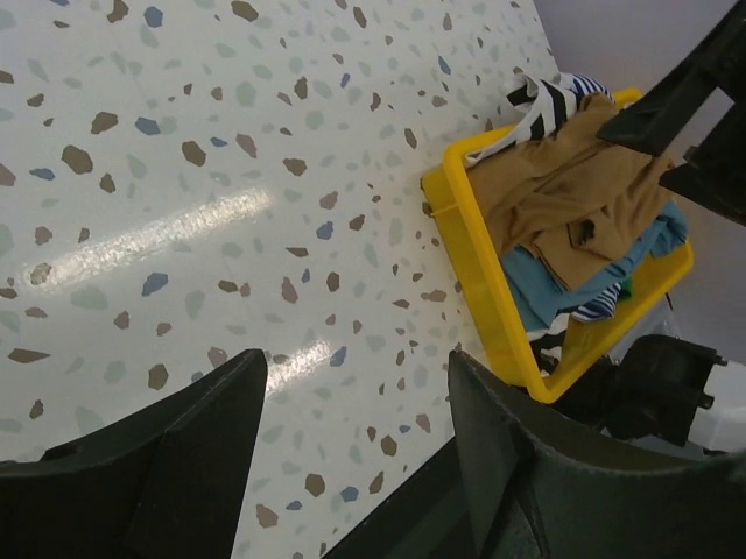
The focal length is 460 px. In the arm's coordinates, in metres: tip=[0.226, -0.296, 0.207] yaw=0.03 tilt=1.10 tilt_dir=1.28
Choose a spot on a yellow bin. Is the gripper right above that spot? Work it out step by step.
Yellow bin: at (447, 185)
Where the gripper would land: (213, 359)
Offset right in the image ~ 0.184 m
Offset up in the image ~ 0.153 m
Image right, in the arm's axes = (cos(yaw), sin(yaw)) = (cos(0.03), sin(0.03)) = (1.000, 0.030)
Image up, in the arm's axes = (-sin(yaw), cos(yaw)) = (-0.030, 1.000)
Move = offset right * image right + offset up * image up = 0.184 * (1.000, 0.030) + 0.153 * (-0.030, 1.000) = (0.179, 0.159) m
Goal = tip + move = (0.226, -0.296) + (0.179, 0.159) = (0.405, -0.137) m
Length of the move = sqrt(0.179**2 + 0.159**2) = 0.239 m
Lined up (within 0.02 m)? 0.239 >= 0.02, so no
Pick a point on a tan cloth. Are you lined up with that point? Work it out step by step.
Tan cloth: at (571, 197)
Where the gripper would land: (213, 359)
Offset right in the image ~ 0.303 m
Offset up in the image ~ 0.152 m
Image right, in the arm's axes = (cos(yaw), sin(yaw)) = (cos(0.03), sin(0.03)) = (1.000, 0.030)
Image up, in the arm's axes = (-sin(yaw), cos(yaw)) = (-0.030, 1.000)
Move = offset right * image right + offset up * image up = 0.303 * (1.000, 0.030) + 0.152 * (-0.030, 1.000) = (0.298, 0.161) m
Goal = tip + move = (0.226, -0.296) + (0.298, 0.161) = (0.524, -0.135) m
Length of the move = sqrt(0.298**2 + 0.161**2) = 0.339 m
Lined up (within 0.02 m)? 0.339 >= 0.02, so no
